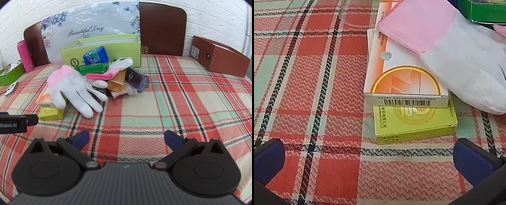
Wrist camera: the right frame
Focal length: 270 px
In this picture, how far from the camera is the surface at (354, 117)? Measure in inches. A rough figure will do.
9 in
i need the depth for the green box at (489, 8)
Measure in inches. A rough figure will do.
9 in
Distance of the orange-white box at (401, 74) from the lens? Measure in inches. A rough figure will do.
8 in
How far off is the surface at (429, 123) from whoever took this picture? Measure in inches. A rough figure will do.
8 in
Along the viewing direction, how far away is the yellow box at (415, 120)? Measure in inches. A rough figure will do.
8 in
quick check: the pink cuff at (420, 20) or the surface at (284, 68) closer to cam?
the pink cuff at (420, 20)
